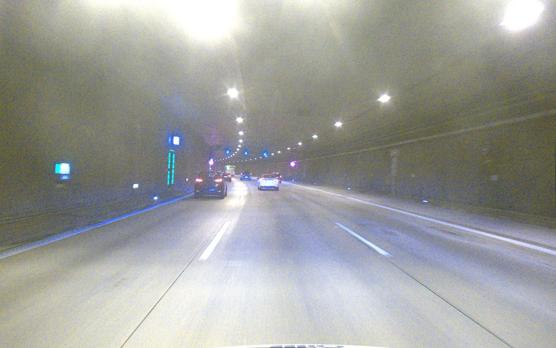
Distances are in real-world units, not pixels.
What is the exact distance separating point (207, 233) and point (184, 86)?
11.0 metres

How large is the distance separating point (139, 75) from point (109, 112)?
6.12ft

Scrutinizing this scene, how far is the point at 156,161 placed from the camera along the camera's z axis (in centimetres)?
2821

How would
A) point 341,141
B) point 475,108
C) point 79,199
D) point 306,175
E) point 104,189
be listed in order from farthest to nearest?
point 306,175 > point 341,141 > point 475,108 > point 104,189 > point 79,199

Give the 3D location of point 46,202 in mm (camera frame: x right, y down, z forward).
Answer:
(-6833, 852, 13512)

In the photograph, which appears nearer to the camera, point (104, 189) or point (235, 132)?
point (104, 189)

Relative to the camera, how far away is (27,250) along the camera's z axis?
9.15 metres

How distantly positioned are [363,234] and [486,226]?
462 cm

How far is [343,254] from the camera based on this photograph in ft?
29.8

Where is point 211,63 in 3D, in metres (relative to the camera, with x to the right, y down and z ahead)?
(-2.49, -3.60, 16.43)

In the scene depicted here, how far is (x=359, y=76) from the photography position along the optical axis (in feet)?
56.8

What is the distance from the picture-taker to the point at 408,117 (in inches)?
1101

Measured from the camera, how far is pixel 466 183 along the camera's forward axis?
22425 mm

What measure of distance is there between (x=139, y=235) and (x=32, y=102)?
184 inches

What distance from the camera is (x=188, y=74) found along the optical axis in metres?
18.6

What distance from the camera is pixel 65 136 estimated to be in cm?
1472

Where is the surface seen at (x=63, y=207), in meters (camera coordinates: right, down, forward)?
(-6.94, 1.10, 14.81)

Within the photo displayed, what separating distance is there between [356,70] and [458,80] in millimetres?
3902

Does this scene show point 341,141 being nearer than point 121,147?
No

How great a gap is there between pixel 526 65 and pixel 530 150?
158 inches

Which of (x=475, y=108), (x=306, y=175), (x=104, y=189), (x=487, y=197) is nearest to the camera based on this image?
(x=104, y=189)

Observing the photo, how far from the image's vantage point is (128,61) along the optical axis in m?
16.8

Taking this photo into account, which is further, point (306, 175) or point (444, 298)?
point (306, 175)
